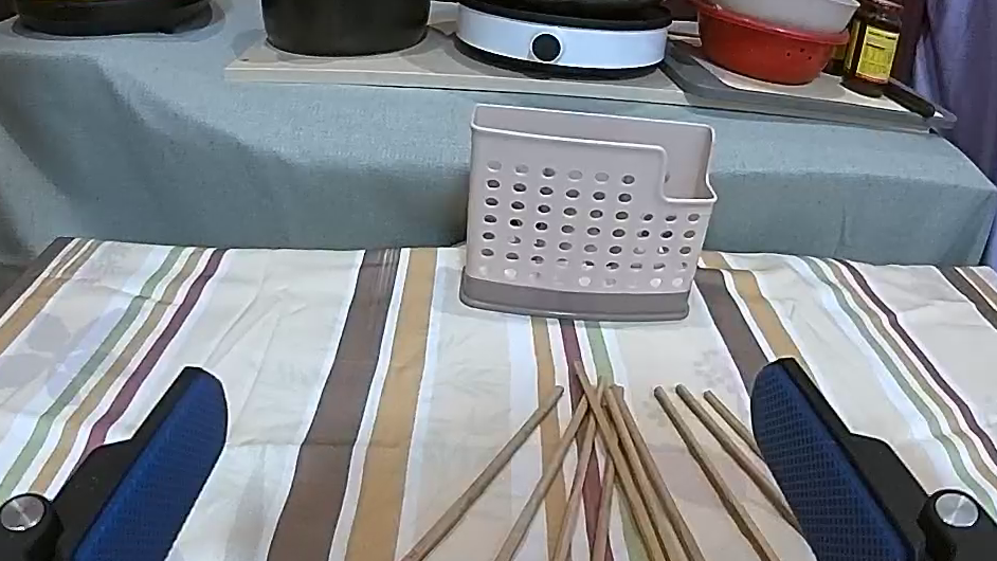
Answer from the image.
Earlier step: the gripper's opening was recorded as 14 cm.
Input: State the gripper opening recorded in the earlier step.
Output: 14 cm
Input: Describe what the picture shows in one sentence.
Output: Two blue-padded gripper fingers are open over a striped cloth with loose wooden sticks and a perforated holder on it, with cookware on a raised surface behind.
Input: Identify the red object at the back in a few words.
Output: A red plastic bowl or basin
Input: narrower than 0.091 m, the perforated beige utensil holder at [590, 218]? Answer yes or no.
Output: No.
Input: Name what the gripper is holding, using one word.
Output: Nothing
